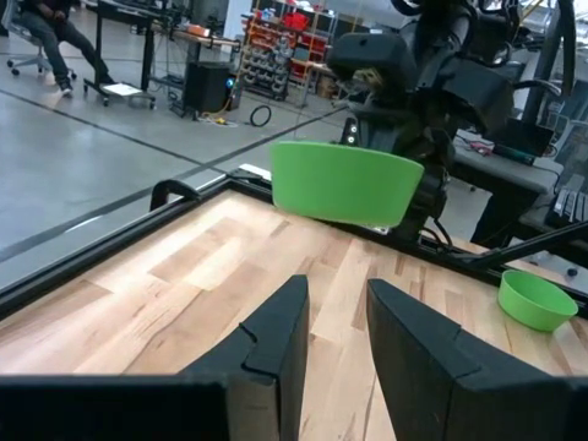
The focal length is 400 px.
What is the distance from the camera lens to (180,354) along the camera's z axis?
0.362 metres

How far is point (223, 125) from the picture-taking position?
3578 millimetres

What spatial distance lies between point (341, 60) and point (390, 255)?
38.6 cm

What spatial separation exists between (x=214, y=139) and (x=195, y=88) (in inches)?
22.64

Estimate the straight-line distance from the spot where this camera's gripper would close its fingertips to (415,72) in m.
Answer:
0.251

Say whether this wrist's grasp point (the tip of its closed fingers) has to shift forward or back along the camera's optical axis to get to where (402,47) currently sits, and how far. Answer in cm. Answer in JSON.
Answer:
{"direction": "forward", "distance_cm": 17.8}

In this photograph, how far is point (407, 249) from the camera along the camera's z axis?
65.7 cm

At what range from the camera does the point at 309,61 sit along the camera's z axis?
3787 mm

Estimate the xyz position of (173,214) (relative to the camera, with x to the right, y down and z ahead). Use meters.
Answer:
(-0.170, -0.008, 0.562)

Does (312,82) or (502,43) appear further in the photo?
(312,82)

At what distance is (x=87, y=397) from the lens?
3.6 centimetres

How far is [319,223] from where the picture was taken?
2.146ft

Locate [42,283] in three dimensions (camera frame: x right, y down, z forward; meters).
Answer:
(-0.247, 0.062, 0.391)

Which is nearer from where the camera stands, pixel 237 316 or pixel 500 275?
pixel 237 316

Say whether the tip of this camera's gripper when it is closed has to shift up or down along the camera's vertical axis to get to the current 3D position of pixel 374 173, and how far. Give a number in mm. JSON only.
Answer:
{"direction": "up", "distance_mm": 49}

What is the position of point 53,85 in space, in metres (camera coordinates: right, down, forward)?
(-2.075, -1.168, 3.441)

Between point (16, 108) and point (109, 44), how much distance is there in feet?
4.557

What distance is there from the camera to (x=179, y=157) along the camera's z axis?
9.070 feet

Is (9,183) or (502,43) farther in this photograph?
(9,183)

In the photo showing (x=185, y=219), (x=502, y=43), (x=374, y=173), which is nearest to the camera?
(x=374, y=173)

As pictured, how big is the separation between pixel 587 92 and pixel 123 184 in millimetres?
3899

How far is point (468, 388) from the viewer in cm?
5.4

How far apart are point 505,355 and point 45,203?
2.250 metres

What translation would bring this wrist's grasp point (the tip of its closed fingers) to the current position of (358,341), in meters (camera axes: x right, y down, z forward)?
(0.058, 0.112, 0.322)

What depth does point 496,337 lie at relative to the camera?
50.2 centimetres

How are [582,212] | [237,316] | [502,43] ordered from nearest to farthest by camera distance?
[502,43], [237,316], [582,212]

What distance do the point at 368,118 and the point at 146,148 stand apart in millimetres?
2700
